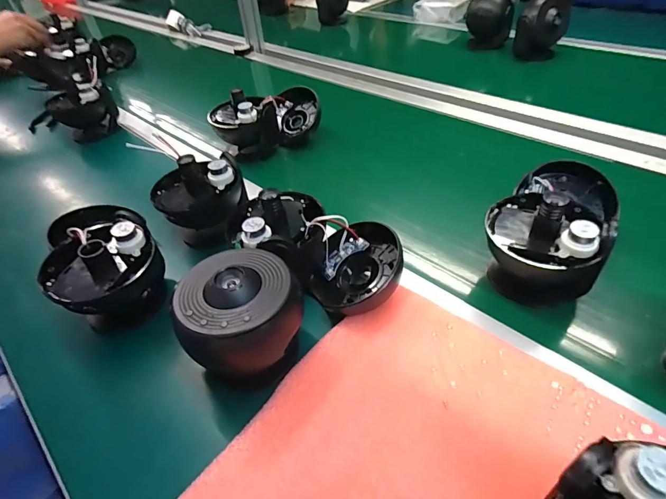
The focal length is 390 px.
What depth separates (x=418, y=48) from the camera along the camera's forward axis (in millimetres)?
1863

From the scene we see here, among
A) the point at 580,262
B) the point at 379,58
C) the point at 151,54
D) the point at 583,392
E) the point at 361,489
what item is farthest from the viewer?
the point at 379,58

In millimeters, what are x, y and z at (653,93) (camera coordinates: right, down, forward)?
(999, -486, 1218)

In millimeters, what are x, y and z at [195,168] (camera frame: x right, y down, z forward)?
(-176, -104, 500)

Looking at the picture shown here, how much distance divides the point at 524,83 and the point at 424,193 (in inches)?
23.42

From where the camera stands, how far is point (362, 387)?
371mm

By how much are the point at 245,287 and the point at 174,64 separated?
107.1 centimetres

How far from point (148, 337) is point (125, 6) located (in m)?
1.928

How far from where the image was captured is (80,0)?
5.615 feet

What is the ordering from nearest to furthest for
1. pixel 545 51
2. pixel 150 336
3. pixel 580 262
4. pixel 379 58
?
pixel 580 262 → pixel 150 336 → pixel 545 51 → pixel 379 58

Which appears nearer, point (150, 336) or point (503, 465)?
point (503, 465)

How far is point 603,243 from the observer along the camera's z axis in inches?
14.86

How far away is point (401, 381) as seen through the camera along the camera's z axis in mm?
371

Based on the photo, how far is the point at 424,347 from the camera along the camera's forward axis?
0.393m

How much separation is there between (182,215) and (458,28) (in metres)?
1.088

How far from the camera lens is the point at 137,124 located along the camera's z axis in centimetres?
89.0

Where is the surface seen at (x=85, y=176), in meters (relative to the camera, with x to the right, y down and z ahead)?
(-0.526, -0.156, 0.831)

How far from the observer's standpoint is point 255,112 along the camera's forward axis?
0.645m

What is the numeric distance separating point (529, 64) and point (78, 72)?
1191 mm

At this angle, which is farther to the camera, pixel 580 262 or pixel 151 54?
pixel 151 54

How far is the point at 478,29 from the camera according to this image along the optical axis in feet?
3.291

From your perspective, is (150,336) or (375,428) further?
(150,336)

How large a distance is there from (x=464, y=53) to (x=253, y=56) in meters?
0.651
